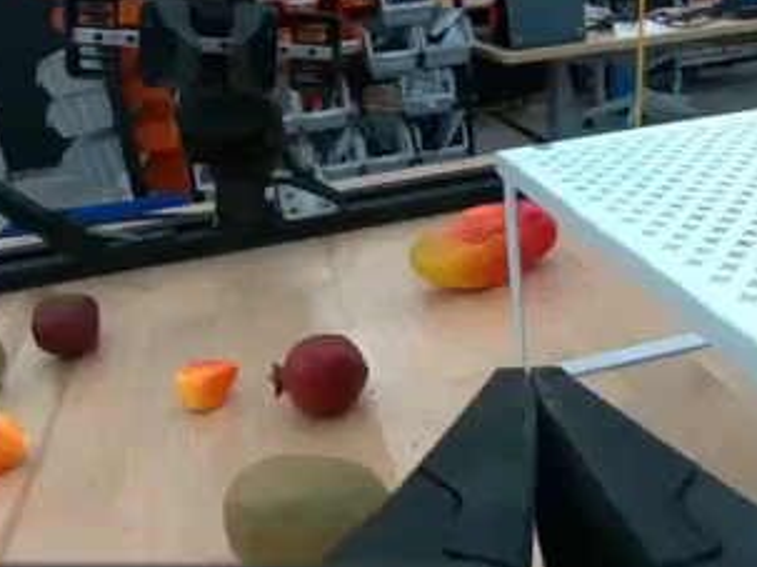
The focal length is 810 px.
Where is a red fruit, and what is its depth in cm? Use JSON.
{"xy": [323, 373], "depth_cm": 45.1}
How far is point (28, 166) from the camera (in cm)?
400.0
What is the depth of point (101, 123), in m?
2.616
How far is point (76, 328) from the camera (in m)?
0.557
